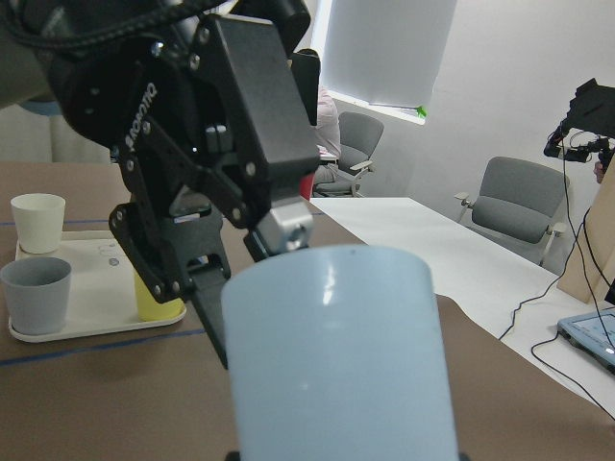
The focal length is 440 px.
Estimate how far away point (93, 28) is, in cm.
20.6
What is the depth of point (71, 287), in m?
0.669
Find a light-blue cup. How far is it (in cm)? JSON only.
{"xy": [336, 350], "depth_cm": 10.5}
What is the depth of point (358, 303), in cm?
10.9
